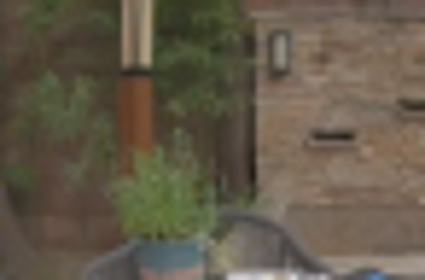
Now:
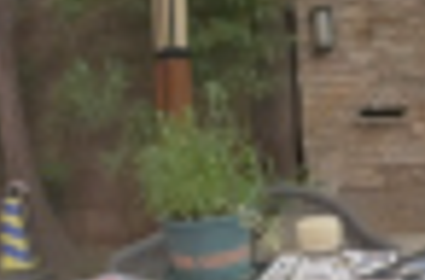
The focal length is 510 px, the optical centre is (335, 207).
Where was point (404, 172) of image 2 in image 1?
[351, 192]
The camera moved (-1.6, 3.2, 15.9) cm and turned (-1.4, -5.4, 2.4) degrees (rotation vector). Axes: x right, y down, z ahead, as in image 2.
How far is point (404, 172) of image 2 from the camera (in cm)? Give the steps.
Same point in image 1: (351, 192)
Lens distortion: small
With the camera's turn undone = (351, 192) rotated by (1.4, 5.4, -2.4) degrees = (399, 178)
Disparity in y = 178 - 172 = 6 px, too small to triangulate
Estimated depth ~ 326.2 cm
